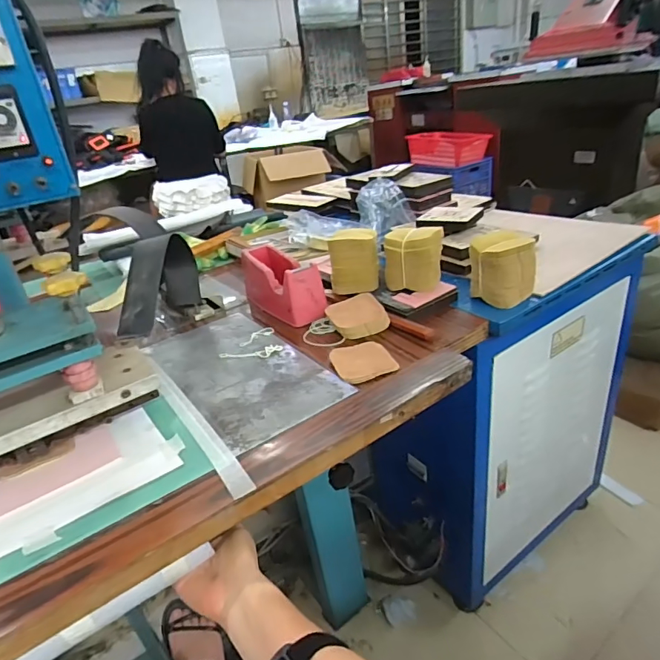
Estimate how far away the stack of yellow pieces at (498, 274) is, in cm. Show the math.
Endpoints: (502, 230), (502, 309)
Actual size: about 12.9 cm
Size in the image = 309 - 230 = 79 px
Focal length: about 470 px
Distance from the camera = focal length * actual size / size in the image = 470 * 12.9 / 79 = 76.7 cm
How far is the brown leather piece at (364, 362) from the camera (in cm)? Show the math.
Endpoints: (333, 369), (392, 356)
Actual size: about 8.4 cm
Size in the image = sqrt((392 - 333)^2 + (369 - 356)^2) = 60 px
Distance from the camera = focal length * actual size / size in the image = 470 * 8.4 / 60 = 65.8 cm
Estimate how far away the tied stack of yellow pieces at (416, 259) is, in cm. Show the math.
Endpoints: (412, 226), (412, 291)
Actual size: about 10.9 cm
Size in the image = 291 - 226 = 65 px
Distance from the camera = focal length * actual size / size in the image = 470 * 10.9 / 65 = 78.8 cm
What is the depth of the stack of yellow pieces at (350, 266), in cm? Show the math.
Endpoints: (352, 228), (352, 295)
Actual size: about 11.7 cm
Size in the image = 295 - 228 = 67 px
Distance from the camera = focal length * actual size / size in the image = 470 * 11.7 / 67 = 82.1 cm
